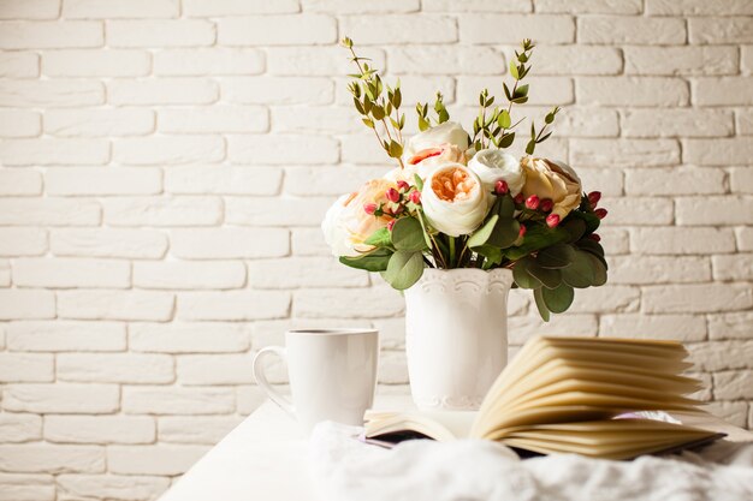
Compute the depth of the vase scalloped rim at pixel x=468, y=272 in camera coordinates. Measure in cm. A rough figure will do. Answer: 109 cm
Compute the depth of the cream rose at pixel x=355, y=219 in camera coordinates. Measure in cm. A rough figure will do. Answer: 108 cm
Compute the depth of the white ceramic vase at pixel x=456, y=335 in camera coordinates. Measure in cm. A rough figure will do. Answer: 108 cm
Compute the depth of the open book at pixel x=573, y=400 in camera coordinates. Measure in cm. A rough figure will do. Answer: 83 cm
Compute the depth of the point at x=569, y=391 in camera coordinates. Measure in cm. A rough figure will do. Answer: 84 cm
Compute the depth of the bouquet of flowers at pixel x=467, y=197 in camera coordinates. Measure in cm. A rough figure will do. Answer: 101 cm
